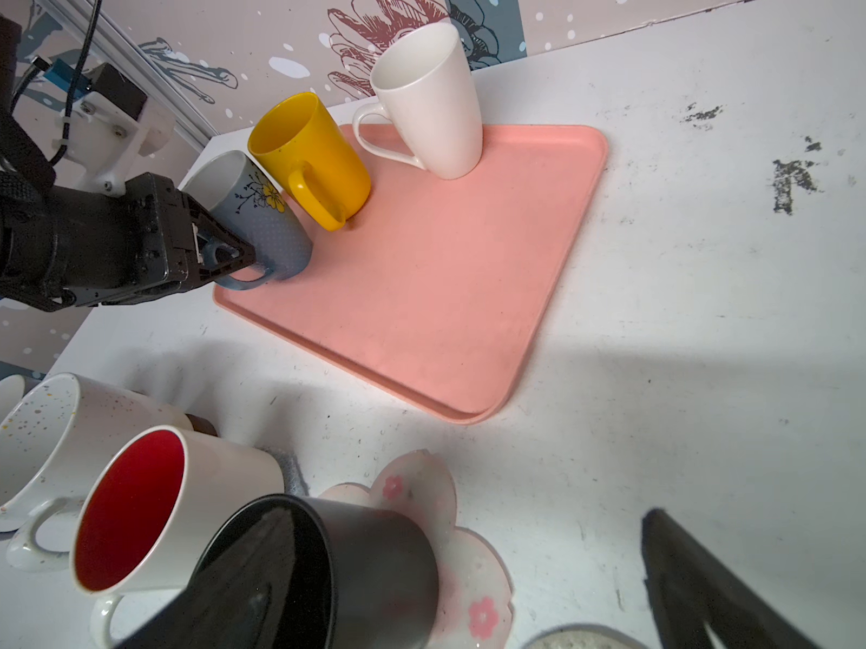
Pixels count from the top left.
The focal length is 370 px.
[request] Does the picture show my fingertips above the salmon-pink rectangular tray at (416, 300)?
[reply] No.
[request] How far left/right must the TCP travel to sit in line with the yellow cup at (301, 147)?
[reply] Something like 14 centimeters left.
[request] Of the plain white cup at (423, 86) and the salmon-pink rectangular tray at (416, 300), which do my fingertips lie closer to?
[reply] The salmon-pink rectangular tray is the nearer one.
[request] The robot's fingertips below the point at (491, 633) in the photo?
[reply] No.
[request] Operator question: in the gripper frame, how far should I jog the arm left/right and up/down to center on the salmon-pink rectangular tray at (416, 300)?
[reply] The gripper should go 4 centimeters left and 4 centimeters down.
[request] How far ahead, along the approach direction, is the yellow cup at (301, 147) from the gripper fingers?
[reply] 30 centimeters more.
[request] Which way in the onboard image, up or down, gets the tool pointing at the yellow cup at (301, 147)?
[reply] Move the hand up.
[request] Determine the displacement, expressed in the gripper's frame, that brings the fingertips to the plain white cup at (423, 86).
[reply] Measured from the fingertips in the gripper frame, the plain white cup at (423, 86) lies 3 centimeters left, 11 centimeters up and 27 centimeters forward.
